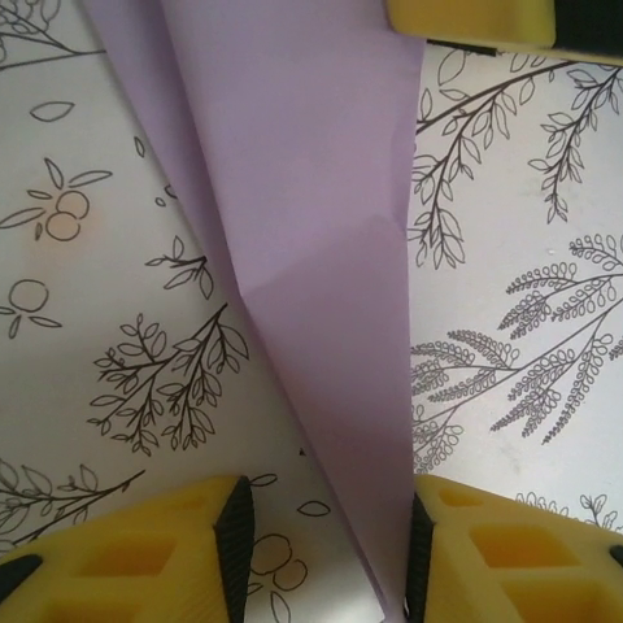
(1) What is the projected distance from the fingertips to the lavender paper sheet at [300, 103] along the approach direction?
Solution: Roughly 29 millimeters.
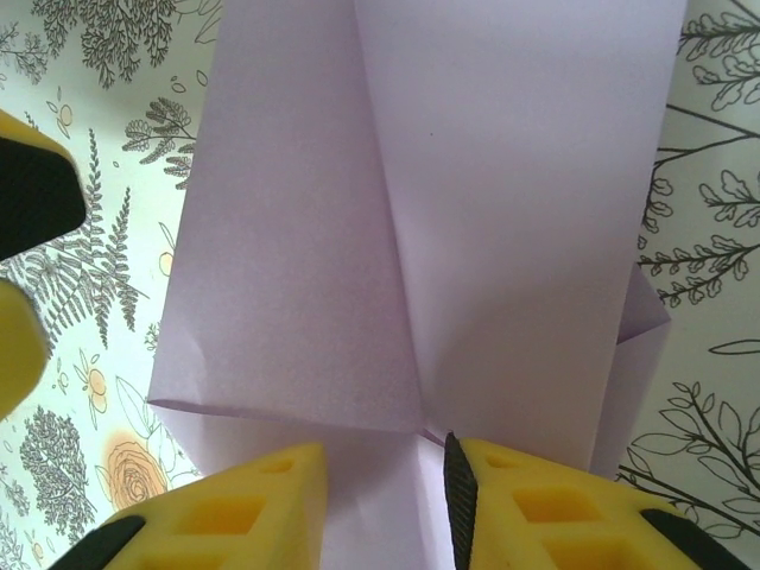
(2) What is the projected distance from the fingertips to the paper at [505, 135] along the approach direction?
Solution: Roughly 22 millimeters.
